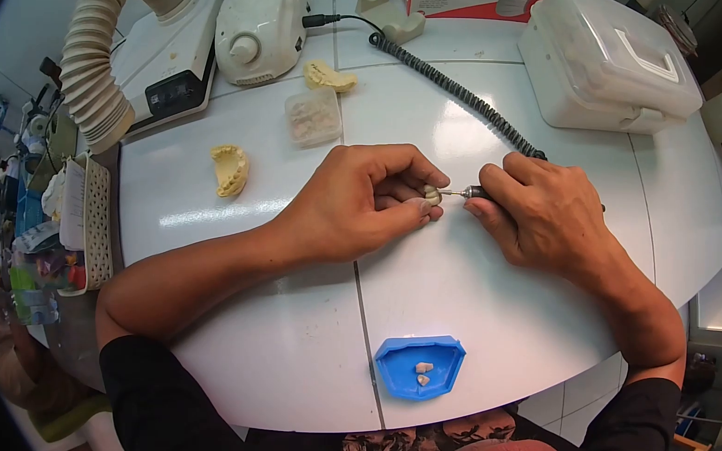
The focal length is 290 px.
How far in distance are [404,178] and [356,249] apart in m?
0.08

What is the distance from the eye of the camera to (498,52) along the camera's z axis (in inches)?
11.17

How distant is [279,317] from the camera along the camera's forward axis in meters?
0.27

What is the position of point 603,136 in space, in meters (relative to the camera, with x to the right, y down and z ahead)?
(0.324, -0.115, 0.267)

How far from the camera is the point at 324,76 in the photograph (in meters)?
0.28

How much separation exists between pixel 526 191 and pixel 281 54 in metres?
0.28

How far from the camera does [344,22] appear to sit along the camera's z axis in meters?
0.30

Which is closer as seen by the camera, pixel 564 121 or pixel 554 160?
pixel 564 121

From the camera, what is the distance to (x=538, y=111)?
0.27 m

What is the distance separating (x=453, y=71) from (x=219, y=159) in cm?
28.3

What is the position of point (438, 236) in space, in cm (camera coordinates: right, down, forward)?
(7.3, 1.1, 26.4)

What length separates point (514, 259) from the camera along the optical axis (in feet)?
0.74

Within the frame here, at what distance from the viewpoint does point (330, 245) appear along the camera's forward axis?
20.3 centimetres

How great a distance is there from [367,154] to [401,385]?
21.6 centimetres

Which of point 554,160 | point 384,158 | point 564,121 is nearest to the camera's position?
point 384,158

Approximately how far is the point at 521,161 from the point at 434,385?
230 mm

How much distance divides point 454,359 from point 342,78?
1.002 ft

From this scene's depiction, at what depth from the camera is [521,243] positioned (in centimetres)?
21.2

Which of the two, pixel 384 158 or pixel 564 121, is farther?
pixel 564 121

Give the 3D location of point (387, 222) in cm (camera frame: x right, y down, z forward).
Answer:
(2.0, -0.2, 21.2)

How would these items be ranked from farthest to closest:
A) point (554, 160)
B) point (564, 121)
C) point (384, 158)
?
point (554, 160)
point (564, 121)
point (384, 158)

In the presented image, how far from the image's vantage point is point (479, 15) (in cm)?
27.8
